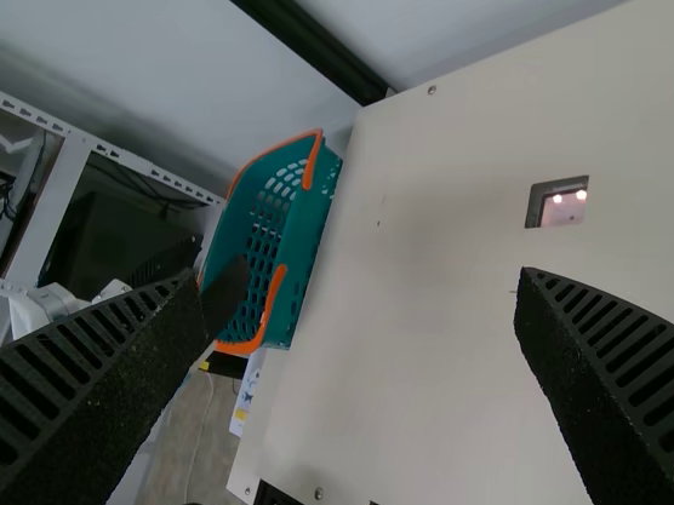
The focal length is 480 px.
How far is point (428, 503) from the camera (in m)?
0.470
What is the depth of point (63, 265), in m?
1.153
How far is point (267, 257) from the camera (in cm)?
94.2
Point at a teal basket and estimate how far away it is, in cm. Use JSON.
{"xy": [273, 218], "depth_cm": 96.2}
